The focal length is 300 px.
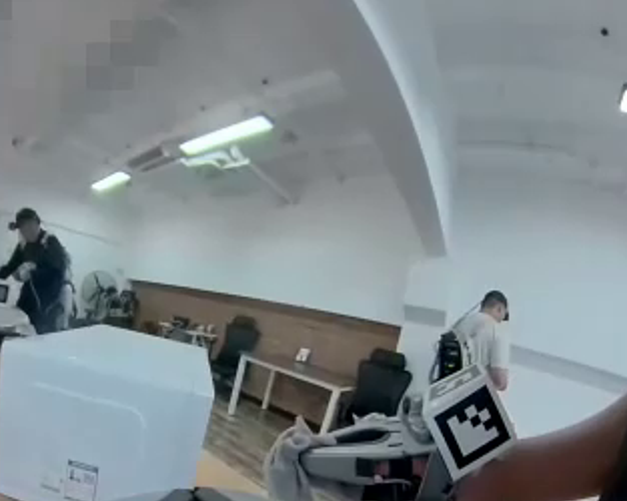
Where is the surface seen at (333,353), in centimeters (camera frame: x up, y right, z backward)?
(-117.2, 27.5, -352.6)

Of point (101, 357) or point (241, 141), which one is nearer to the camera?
point (101, 357)

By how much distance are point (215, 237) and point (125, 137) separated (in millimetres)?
2066

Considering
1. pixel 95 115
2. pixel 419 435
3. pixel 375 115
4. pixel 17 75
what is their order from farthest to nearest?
pixel 95 115
pixel 17 75
pixel 375 115
pixel 419 435

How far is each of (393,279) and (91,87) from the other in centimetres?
412.9

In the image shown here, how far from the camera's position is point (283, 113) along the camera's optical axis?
3343mm

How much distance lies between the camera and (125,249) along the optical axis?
18.026 ft

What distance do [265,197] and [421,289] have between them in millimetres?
2501

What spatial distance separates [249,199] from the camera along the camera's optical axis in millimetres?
4667

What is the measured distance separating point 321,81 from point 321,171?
1339 mm

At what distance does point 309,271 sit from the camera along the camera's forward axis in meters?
3.918

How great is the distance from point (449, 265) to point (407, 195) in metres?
1.283

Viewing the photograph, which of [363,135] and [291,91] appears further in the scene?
[363,135]

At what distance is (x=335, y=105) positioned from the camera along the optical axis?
313.9 centimetres

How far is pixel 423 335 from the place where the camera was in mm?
3034

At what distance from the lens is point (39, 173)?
4.171m

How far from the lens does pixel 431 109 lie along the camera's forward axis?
7.019 ft

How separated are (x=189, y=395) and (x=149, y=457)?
10.3 cm

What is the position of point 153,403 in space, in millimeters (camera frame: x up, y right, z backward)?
(-183, -186, -299)

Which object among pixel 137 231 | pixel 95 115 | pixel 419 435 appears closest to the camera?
pixel 419 435

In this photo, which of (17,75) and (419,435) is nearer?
(419,435)

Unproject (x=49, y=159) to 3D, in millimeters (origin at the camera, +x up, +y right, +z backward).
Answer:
(2067, -4591, -4339)

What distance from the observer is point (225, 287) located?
431.8cm
